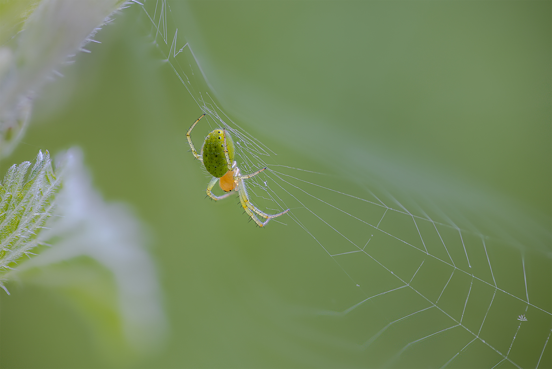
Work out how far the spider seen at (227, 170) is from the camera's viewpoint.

33 millimeters, roughly.

